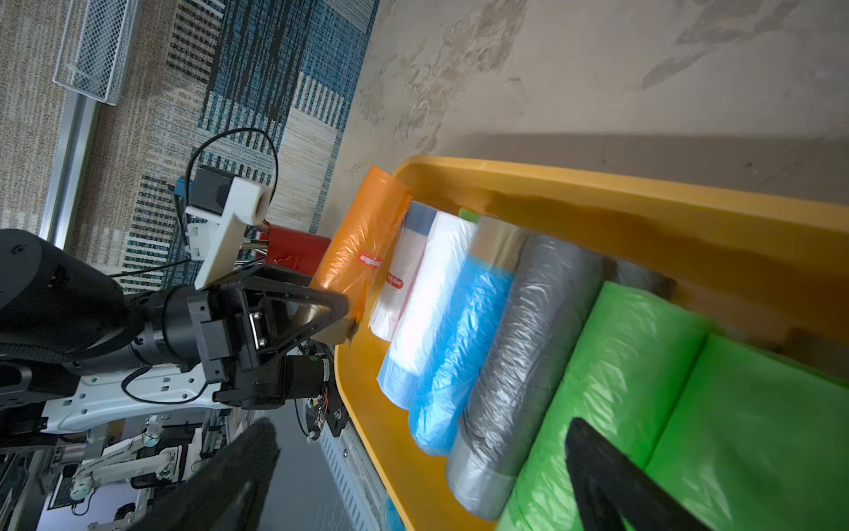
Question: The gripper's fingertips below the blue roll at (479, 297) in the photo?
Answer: yes

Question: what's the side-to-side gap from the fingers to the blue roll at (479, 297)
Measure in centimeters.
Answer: 3.7 to the right

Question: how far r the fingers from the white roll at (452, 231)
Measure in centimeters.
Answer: 15.0

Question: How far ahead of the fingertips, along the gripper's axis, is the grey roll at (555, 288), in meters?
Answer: 0.069

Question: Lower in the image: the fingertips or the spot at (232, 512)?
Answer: the spot at (232, 512)

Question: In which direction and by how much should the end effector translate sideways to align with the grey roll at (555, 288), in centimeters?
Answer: 6.9 to the right

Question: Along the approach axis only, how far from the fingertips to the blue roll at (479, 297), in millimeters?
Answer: 100

